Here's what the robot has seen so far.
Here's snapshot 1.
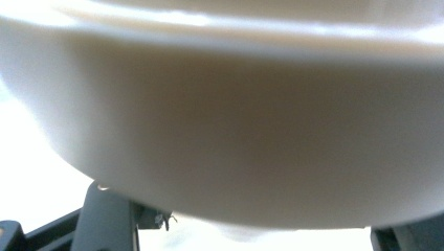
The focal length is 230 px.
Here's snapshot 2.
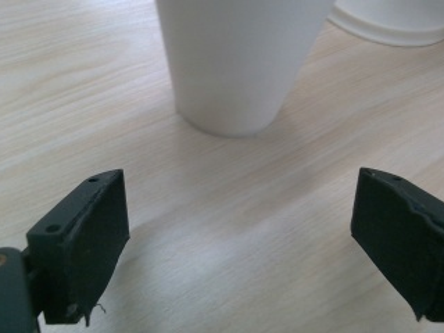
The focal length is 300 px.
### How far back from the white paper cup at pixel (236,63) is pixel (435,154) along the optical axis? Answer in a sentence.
From the camera, pixel (435,154) is more distant than the white paper cup at pixel (236,63) by 4.5 cm.

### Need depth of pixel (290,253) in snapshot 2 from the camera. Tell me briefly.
Pixel (290,253) in snapshot 2 is at a depth of 12.1 cm.

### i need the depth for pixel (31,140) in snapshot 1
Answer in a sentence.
Relative to the camera, pixel (31,140) in snapshot 1 sits at a depth of 30.1 cm.

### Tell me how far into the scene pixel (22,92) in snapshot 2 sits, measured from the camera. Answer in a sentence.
The z-distance from the camera to pixel (22,92) in snapshot 2 is 15.2 cm.

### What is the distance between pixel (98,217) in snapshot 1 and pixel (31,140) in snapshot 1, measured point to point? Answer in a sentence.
The Euclidean distance from pixel (98,217) in snapshot 1 to pixel (31,140) in snapshot 1 measures 32.2 cm.

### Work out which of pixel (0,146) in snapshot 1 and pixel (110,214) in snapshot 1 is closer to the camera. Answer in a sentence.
Looking at pixel (0,146) in snapshot 1 and pixel (110,214) in snapshot 1, what sits nearer the lens is pixel (110,214) in snapshot 1.

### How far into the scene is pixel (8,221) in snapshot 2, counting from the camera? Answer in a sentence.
The range from the camera to pixel (8,221) in snapshot 2 is 11.7 cm.

